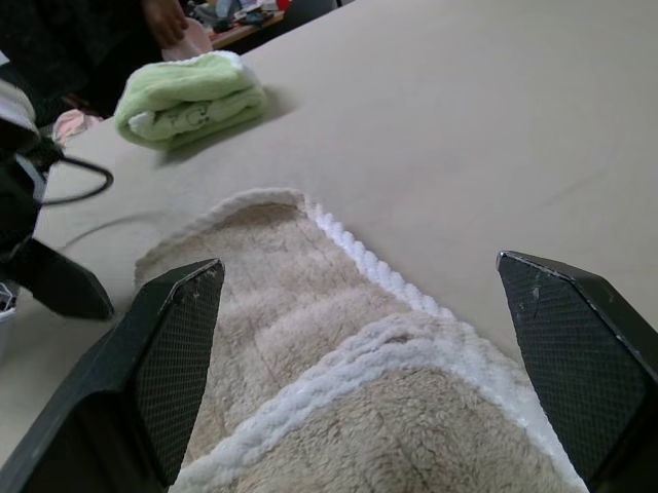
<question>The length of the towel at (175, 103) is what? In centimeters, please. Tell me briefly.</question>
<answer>I'd say 13.9 cm.</answer>
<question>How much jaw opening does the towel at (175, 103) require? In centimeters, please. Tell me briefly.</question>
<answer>roughly 8.4 cm</answer>
